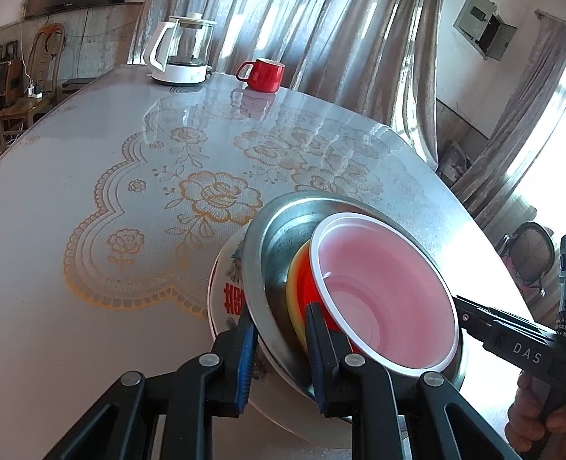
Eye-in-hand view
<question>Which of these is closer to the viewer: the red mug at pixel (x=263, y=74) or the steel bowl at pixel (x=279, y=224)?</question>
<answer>The steel bowl.</answer>
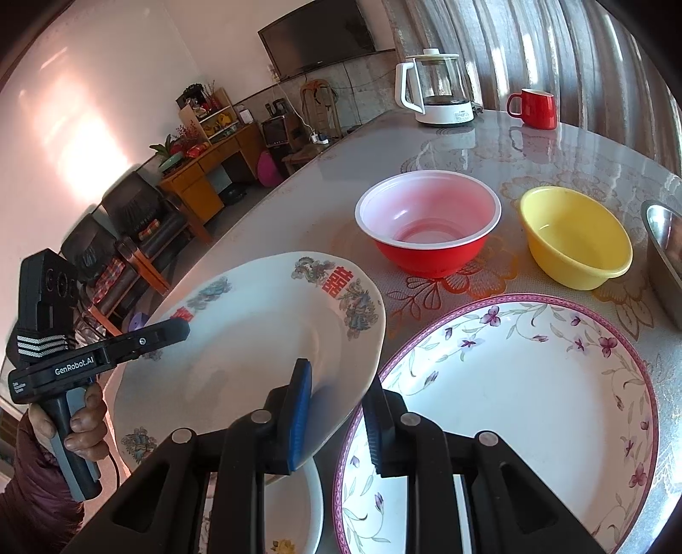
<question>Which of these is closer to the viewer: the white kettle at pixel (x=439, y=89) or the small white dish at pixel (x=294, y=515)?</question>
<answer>The small white dish.</answer>
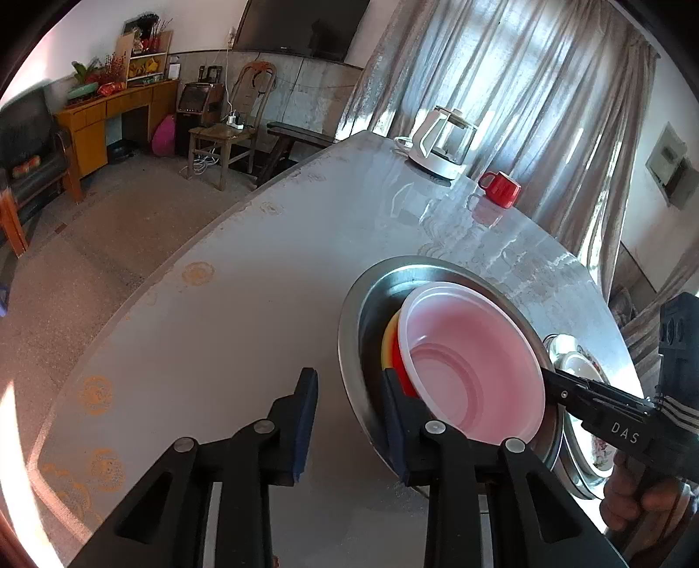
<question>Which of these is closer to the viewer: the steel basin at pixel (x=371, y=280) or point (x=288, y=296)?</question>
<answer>The steel basin at pixel (x=371, y=280).</answer>
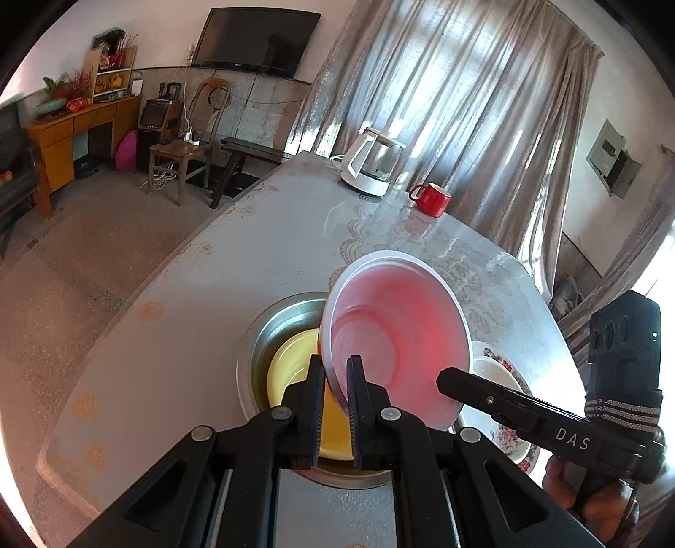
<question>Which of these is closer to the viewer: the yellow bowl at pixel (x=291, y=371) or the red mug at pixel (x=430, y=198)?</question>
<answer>The yellow bowl.</answer>
